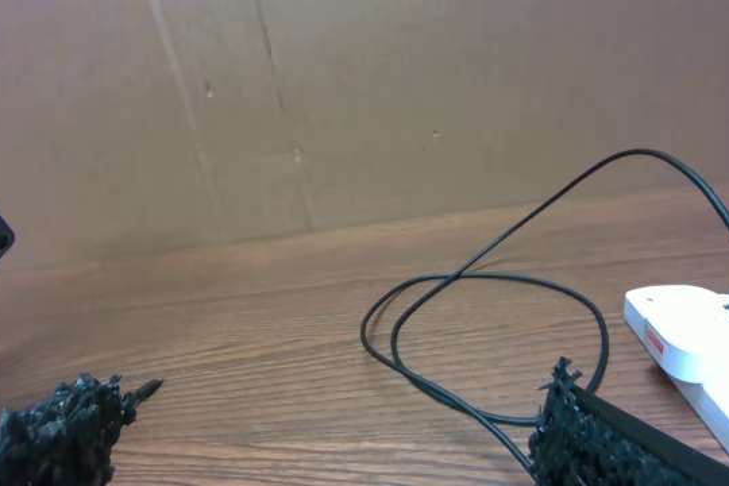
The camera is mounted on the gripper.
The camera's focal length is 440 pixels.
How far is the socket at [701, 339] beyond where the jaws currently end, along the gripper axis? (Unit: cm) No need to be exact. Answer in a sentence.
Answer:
The approach depth from the fingertips to the socket at [701, 339] is about 14 centimetres.
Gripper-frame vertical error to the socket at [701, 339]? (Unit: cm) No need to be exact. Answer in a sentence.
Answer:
In the end effector's frame, the vertical correction needed to align with the socket at [701, 339] is 9 centimetres down.
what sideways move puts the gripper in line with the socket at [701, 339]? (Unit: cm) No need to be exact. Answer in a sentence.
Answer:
The lateral shift required before the jaws line up with the socket at [701, 339] is 22 centimetres right.
